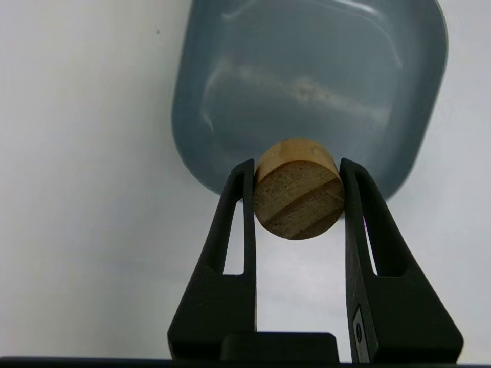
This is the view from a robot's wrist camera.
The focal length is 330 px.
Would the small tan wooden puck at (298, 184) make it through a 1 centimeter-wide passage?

no

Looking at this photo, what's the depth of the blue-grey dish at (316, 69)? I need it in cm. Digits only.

19.3

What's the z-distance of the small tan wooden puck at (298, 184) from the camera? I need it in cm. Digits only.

11.1

